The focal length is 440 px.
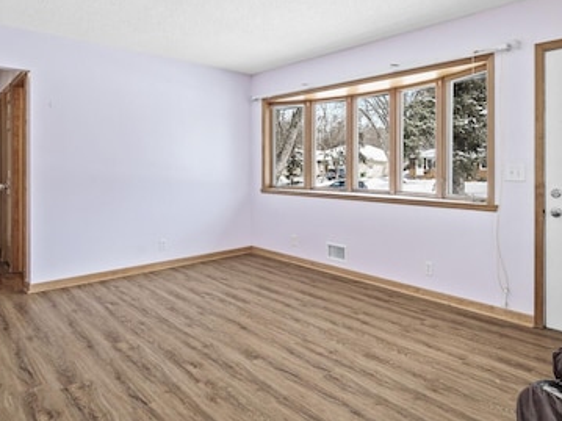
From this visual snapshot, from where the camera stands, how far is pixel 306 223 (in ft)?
17.4

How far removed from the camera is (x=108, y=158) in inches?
188

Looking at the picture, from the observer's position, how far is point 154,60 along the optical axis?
499 cm

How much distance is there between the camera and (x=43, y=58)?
4256 mm

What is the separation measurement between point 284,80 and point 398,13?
2.21 meters

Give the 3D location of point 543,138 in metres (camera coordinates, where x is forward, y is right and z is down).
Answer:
(3.11, 1.94, -0.54)

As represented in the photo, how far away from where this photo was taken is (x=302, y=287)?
445 cm

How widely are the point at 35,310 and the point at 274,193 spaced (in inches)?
114

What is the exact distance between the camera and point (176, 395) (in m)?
2.47

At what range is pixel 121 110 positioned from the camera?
4812 millimetres

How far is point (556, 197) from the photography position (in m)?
3.10

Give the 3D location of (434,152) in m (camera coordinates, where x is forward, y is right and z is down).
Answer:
(4.12, 1.48, -0.57)

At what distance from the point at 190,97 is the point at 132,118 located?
79cm

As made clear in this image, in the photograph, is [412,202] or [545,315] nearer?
[545,315]

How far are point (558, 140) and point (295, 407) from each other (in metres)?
2.54

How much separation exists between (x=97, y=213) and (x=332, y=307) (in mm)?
2676

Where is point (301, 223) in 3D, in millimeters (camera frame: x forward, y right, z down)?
(5353, 257, 130)

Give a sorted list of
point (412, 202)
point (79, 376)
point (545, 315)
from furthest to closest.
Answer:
point (412, 202) → point (545, 315) → point (79, 376)

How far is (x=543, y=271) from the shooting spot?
3212mm

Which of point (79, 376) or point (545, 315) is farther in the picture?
point (545, 315)

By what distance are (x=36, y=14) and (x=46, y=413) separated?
10.2ft

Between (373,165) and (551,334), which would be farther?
(373,165)

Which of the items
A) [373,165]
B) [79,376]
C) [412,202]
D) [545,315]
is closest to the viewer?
[79,376]
